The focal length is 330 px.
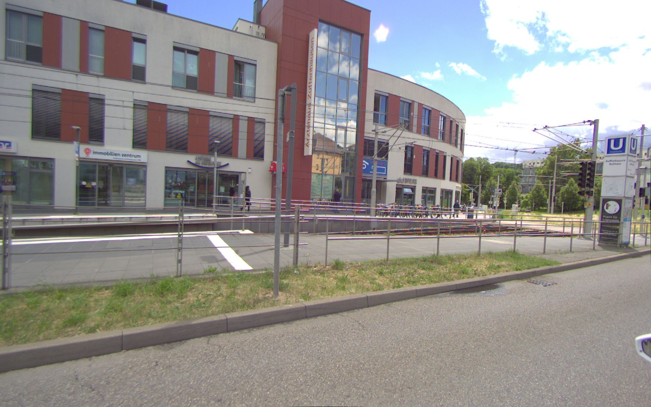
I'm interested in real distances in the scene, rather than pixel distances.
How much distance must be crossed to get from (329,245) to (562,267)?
5.55 metres

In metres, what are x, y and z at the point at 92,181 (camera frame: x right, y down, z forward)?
(-14.41, -1.41, 20.44)

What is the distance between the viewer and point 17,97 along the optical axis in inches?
731

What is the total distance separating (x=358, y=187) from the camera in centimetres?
2824

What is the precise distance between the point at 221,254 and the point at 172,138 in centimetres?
1839

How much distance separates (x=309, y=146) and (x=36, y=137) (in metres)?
16.2

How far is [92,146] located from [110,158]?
43.3 inches

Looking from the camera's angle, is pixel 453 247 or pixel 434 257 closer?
pixel 434 257

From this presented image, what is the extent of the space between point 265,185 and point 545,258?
20050 mm

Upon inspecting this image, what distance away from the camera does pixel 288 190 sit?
8.11 m

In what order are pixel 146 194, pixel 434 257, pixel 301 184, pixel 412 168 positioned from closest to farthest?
pixel 434 257 < pixel 146 194 < pixel 301 184 < pixel 412 168

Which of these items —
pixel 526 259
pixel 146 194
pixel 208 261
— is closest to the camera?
pixel 208 261

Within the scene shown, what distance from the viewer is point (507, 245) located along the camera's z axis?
9.37 metres

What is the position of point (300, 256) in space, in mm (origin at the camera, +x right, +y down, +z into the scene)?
(-566, 983, 6765)

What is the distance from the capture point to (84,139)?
19986mm

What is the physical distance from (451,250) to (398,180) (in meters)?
24.1

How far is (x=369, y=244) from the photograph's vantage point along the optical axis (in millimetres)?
8875

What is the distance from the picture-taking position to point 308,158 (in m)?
25.8

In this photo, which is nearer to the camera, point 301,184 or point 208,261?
point 208,261

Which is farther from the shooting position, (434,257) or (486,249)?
(486,249)

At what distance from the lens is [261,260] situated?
20.9ft

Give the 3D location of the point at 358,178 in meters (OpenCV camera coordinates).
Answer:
(2.56, -2.26, 28.21)

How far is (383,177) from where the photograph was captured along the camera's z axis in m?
30.0
